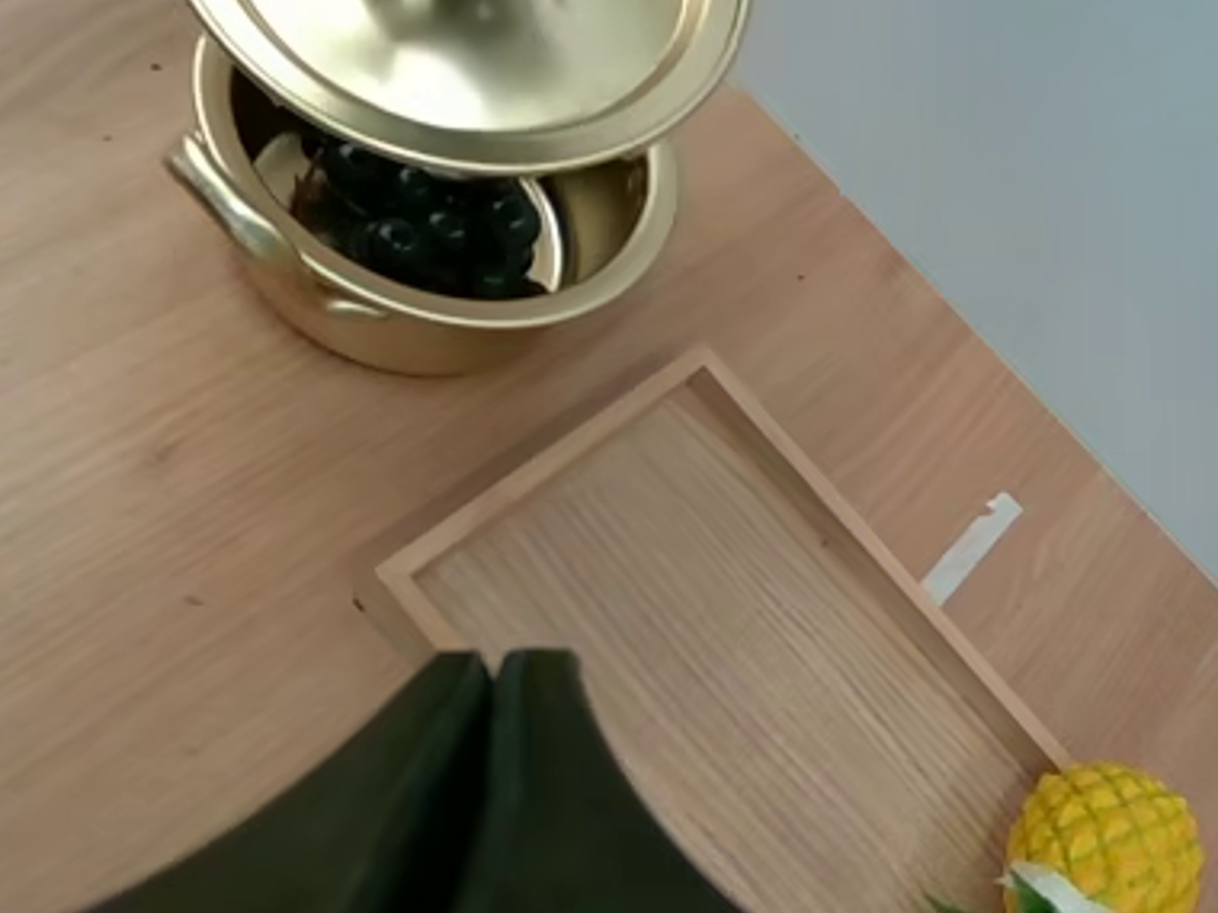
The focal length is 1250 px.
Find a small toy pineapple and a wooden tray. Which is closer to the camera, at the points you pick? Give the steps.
Small toy pineapple: at (1075, 895), depth ≈ 36.6 cm
Wooden tray: at (700, 639), depth ≈ 42.2 cm
Depths: 36.6 < 42.2
Closer: small toy pineapple
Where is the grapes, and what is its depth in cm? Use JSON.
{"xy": [427, 225], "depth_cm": 41.0}
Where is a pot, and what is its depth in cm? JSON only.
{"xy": [360, 305], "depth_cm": 37.8}
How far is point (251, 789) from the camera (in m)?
0.350
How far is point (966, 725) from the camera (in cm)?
44.6
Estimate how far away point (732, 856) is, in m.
0.388
